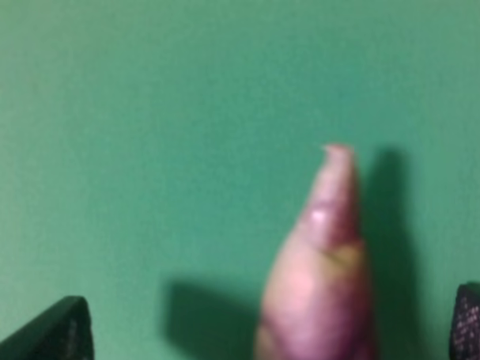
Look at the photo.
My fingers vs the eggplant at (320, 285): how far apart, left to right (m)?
0.011 metres right
